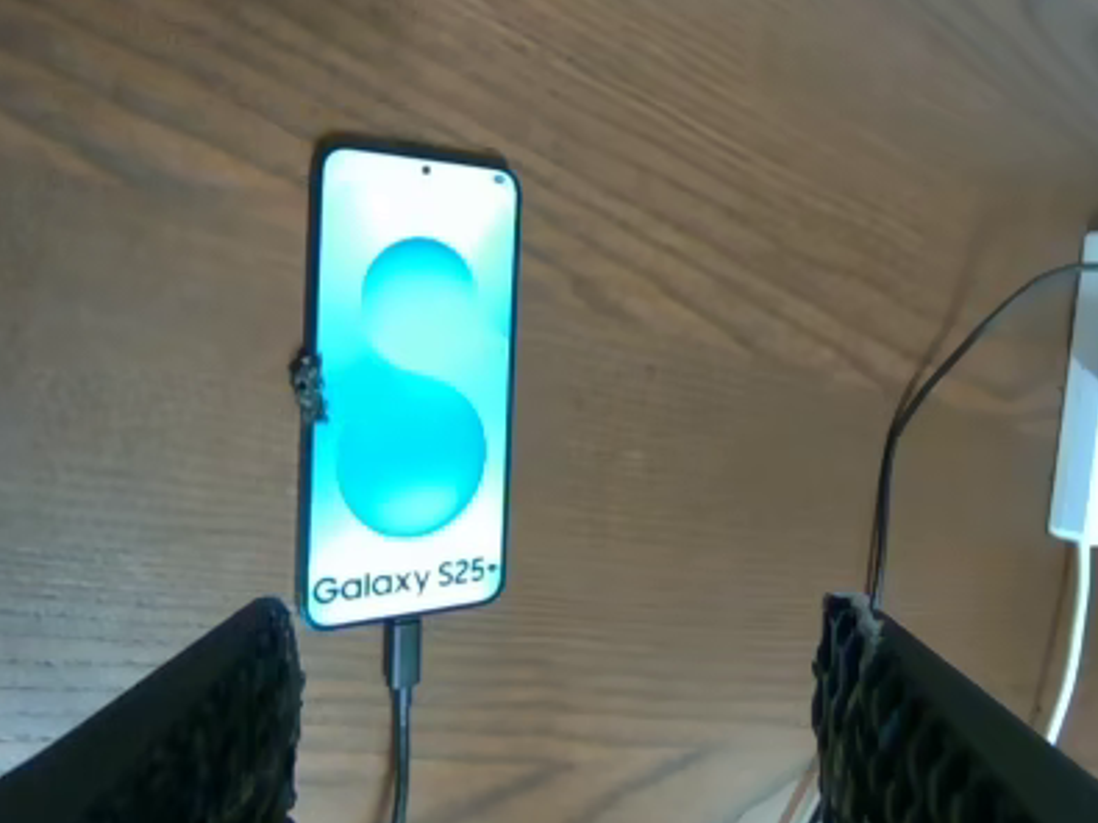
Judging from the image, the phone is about 6.2 inches long.
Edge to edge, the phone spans 2.8 inches.
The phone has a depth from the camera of 11.9 inches.
